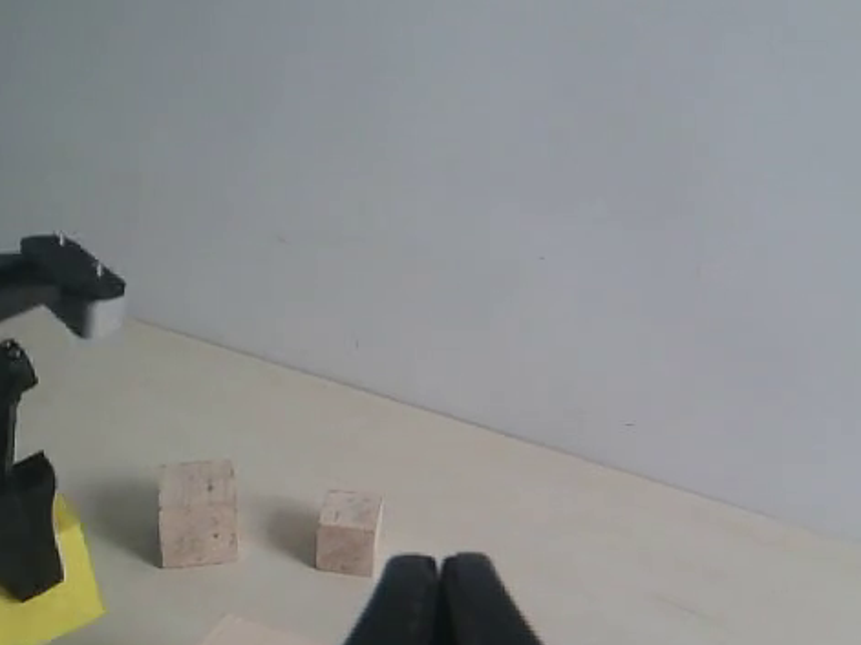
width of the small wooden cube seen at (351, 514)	1.6 in
